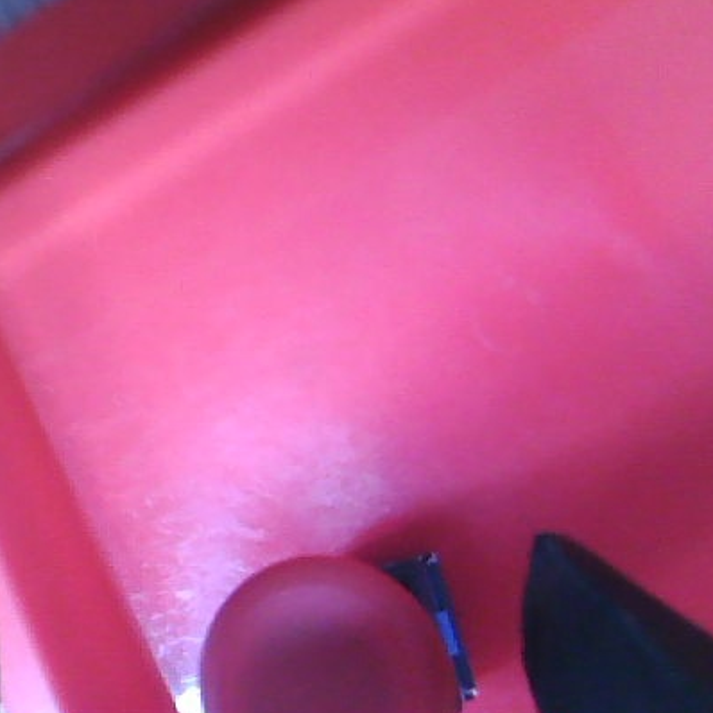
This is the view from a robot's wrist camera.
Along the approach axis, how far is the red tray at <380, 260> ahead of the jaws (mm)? around 113 mm
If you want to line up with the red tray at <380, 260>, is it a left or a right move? right
